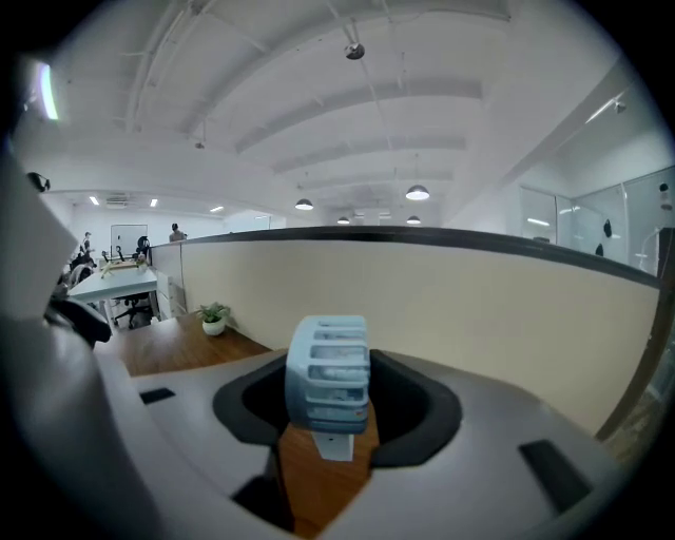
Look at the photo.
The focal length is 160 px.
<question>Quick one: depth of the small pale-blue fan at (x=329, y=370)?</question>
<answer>78 mm</answer>
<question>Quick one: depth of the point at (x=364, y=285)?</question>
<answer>230 mm</answer>
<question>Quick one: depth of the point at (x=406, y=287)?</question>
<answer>206 mm</answer>
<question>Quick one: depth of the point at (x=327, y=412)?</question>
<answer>72 mm</answer>
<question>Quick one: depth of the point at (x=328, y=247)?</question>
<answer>247 mm</answer>
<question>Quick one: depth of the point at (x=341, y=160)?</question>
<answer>3628 mm</answer>
